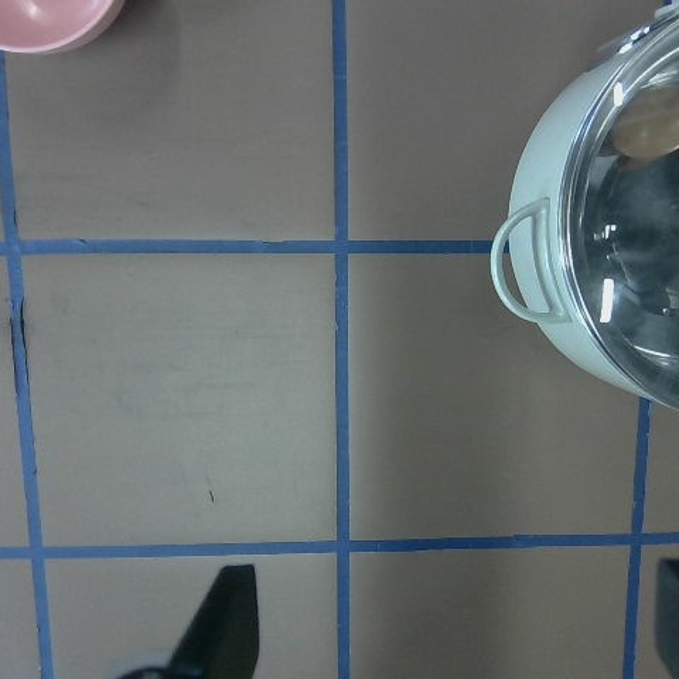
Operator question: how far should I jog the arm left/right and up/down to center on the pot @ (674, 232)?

7.0 inches right; 3.9 inches up.

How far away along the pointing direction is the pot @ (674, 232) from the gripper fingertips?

About 12.4 inches.

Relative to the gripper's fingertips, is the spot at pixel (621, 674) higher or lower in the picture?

Lower.

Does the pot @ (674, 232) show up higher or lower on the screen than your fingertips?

Higher.

